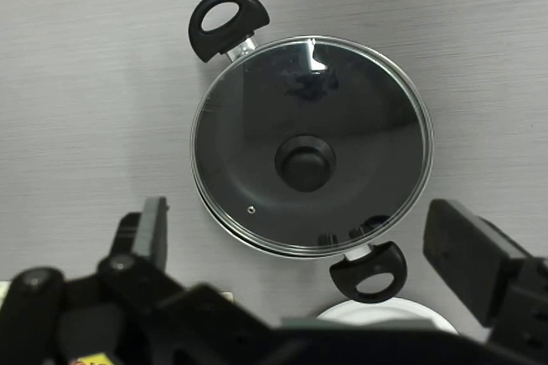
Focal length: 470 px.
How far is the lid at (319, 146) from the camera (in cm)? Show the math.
True size ≈ 24.8 cm
Edge pixels: (192, 146), (430, 146)
Apparent size = 430 − 192 = 238 px
Depth = focal length × true size ÷ apparent size = 470 × 24.8 ÷ 238 = 49.0 cm
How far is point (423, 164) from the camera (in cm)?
47.7
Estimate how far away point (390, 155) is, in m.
0.509
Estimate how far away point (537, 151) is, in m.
0.569
